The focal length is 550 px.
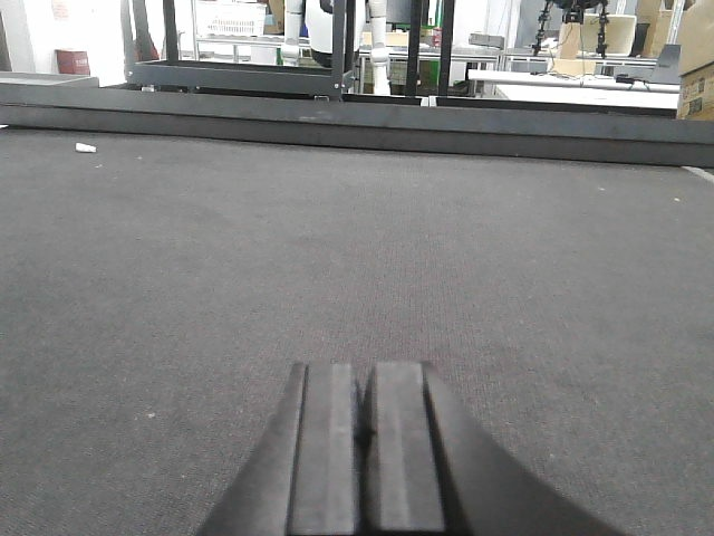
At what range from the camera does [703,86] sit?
100.5cm

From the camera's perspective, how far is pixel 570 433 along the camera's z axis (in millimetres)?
319

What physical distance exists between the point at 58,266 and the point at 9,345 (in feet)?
0.431

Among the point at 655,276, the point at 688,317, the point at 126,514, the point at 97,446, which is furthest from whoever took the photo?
the point at 655,276

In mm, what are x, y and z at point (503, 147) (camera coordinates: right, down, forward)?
(248, -173, 939)

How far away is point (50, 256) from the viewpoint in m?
0.518

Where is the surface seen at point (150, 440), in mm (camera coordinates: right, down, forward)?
(-113, 104, 302)

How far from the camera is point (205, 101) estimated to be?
38.53 inches

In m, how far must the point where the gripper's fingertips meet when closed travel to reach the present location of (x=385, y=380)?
0.019

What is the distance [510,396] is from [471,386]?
2.5 centimetres

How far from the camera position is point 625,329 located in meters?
0.429

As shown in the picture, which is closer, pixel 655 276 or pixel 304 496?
pixel 304 496

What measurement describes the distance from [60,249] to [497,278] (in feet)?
1.360

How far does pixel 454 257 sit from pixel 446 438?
474mm

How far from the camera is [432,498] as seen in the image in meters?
0.075

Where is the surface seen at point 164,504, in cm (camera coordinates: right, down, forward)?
(-9.2, 12.1, 26.4)

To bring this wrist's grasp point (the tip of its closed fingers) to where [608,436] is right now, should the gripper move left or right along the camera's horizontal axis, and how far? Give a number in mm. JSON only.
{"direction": "right", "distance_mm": 143}

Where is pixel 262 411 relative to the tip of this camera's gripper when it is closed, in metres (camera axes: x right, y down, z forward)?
(-0.056, 0.066, 0.207)

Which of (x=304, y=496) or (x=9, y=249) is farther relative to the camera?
(x=9, y=249)

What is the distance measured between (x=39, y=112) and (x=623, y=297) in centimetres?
101.4

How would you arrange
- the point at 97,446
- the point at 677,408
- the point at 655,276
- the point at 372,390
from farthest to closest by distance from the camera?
the point at 655,276 → the point at 677,408 → the point at 97,446 → the point at 372,390

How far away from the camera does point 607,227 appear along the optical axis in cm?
64.2

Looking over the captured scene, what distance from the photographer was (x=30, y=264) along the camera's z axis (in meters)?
0.499

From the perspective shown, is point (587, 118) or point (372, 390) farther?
point (587, 118)

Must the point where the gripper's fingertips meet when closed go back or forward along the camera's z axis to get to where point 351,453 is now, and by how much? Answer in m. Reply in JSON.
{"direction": "back", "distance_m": 0.038}

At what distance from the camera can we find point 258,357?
37.9 cm

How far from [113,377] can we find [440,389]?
31.1 centimetres
